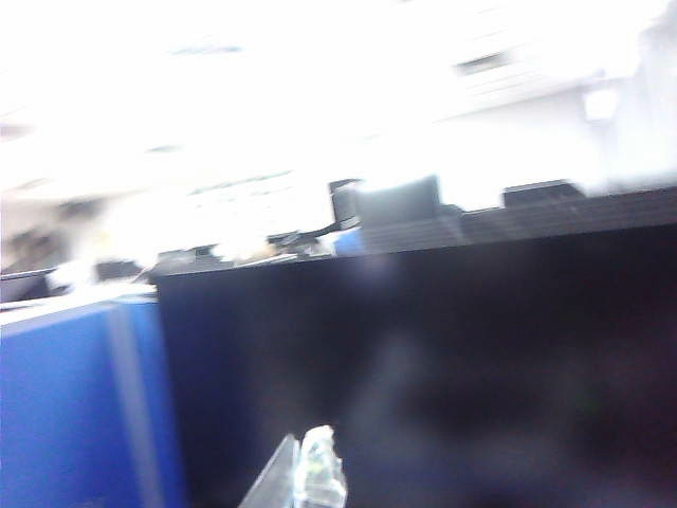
(1) Using depth, how far is pixel 458,68 from pixel 568,384? Give it in feet. Round it.
Solution: 13 feet
(2) For pixel 652,412 and pixel 176,436, which is farther from the camera?
Solution: pixel 176,436
(3) Of pixel 22,71 and pixel 112,124, which has the smaller depth?
Solution: pixel 22,71
